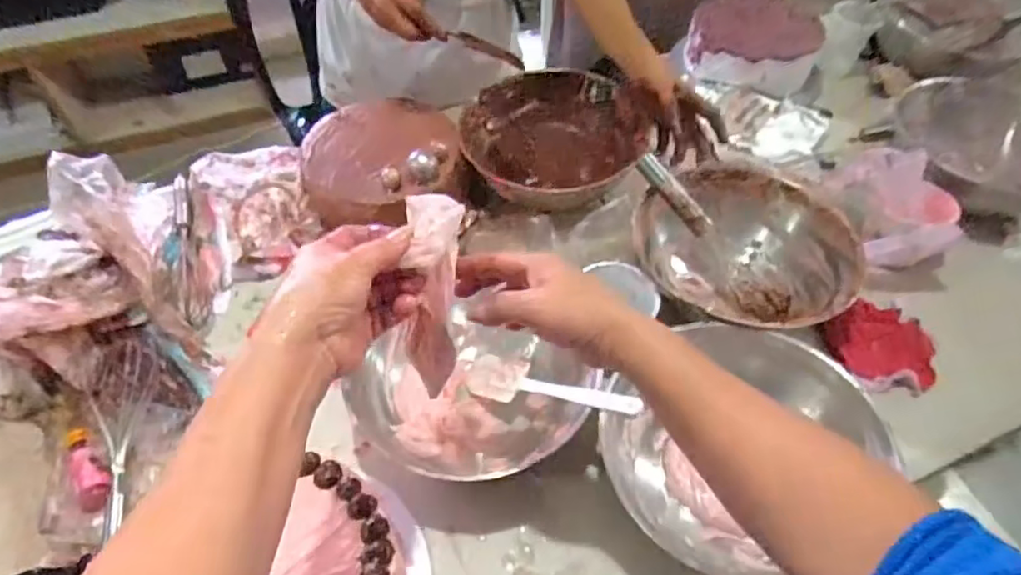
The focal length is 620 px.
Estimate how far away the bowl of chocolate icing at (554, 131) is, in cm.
84.4
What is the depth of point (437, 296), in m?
0.42
